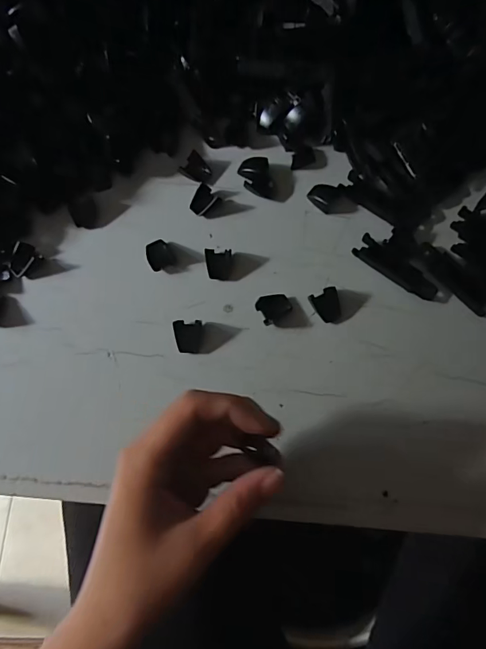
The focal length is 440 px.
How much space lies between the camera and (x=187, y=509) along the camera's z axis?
214mm

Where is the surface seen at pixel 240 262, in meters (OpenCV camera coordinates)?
(-0.002, -0.046, 0.321)

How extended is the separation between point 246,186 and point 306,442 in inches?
7.67

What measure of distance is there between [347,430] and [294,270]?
0.389 feet

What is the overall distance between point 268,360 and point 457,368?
129mm

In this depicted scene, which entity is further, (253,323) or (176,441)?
(253,323)

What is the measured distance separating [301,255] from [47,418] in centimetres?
21.1

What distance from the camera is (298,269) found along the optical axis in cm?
32.1

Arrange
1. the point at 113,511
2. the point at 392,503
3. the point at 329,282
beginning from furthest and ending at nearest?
the point at 329,282 → the point at 392,503 → the point at 113,511

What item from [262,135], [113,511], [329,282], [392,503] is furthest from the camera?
[262,135]

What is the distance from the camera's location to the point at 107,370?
30.5cm

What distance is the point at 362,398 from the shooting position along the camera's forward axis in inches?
11.54

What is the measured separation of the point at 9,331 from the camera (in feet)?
1.034

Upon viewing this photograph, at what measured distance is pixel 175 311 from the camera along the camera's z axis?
1.031ft

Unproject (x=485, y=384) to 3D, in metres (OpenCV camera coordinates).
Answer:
(0.162, 0.040, 0.289)

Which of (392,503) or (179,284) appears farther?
(179,284)

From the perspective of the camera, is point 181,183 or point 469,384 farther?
point 181,183

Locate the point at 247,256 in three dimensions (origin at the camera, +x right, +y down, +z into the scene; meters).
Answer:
(0.003, -0.051, 0.323)

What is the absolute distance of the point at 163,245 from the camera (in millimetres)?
325

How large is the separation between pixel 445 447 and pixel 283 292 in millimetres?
148

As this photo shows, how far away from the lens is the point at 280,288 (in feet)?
1.039

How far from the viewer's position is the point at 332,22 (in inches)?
13.45

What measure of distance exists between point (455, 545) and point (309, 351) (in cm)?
24.6
